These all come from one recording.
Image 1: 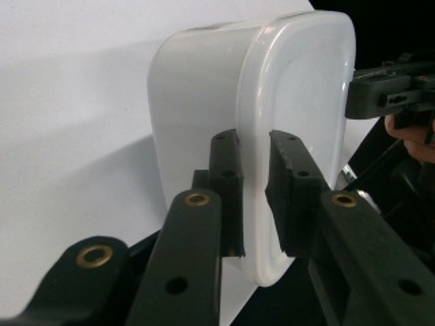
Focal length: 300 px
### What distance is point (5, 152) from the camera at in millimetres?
Approximately 140mm.

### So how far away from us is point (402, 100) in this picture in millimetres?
Approximately 177mm.

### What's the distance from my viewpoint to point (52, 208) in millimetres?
Approximately 142mm.

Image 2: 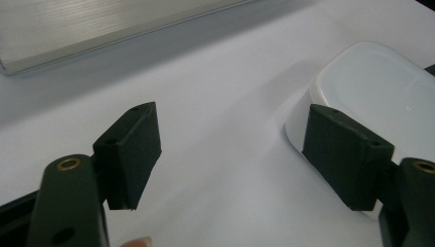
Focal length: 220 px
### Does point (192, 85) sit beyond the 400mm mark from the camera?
No.

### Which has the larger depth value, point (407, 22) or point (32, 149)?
Point (407, 22).

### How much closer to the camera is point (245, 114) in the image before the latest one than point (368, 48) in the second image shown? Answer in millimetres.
74mm.

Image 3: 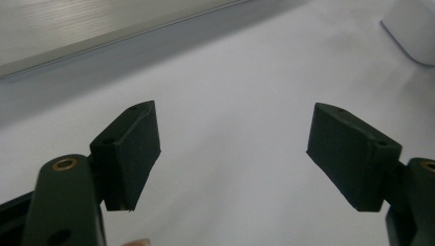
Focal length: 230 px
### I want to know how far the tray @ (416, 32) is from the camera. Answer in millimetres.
Approximately 305mm.

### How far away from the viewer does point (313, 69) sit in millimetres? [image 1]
Approximately 160mm.

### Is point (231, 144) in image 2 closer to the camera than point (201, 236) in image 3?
No.

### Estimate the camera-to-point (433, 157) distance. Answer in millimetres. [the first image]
Approximately 231mm.

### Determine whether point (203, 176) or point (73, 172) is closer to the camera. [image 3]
Point (73, 172).

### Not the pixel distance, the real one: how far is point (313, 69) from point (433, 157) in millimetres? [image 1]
Approximately 150mm.

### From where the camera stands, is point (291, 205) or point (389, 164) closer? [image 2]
Point (389, 164).

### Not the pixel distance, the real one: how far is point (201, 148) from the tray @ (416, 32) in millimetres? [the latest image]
Approximately 341mm.

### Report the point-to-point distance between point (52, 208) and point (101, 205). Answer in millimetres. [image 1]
Approximately 23mm.

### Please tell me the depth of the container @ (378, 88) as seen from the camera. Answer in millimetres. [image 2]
Approximately 171mm.

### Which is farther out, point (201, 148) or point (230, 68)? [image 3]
Point (230, 68).

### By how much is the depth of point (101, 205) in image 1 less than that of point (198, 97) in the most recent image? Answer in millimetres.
50mm.

